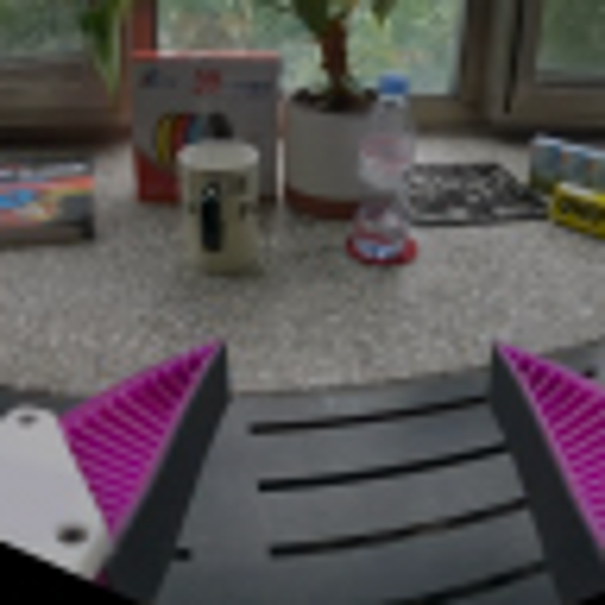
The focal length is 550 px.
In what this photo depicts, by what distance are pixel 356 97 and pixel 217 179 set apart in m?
0.279

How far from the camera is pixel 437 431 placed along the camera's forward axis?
1.411ft

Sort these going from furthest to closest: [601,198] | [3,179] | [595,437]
[3,179], [601,198], [595,437]

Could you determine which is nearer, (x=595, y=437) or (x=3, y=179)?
(x=595, y=437)

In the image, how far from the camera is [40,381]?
453 millimetres

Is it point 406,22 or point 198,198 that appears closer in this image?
point 198,198

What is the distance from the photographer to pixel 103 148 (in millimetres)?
966

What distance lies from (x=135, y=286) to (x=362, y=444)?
31.1cm

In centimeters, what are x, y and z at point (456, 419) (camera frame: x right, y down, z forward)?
(12.3, 10.2, 44.1)

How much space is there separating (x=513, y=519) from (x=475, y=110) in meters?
0.974

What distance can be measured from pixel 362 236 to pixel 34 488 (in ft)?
1.934

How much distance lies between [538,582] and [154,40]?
1.030 meters

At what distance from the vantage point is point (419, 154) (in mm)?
1001

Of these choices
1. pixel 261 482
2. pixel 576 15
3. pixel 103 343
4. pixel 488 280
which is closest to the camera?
pixel 261 482

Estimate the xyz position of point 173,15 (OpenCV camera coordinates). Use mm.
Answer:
(-262, -530, 935)

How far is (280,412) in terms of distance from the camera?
449 mm

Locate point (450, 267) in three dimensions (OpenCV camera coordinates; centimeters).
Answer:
(17.7, -3.8, 64.9)

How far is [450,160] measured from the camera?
971mm

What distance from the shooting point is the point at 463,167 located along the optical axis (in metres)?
0.934

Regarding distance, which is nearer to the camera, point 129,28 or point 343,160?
point 343,160

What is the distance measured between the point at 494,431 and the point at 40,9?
1.026 m

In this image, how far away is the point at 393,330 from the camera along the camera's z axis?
1.789 ft

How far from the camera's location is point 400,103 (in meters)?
0.567
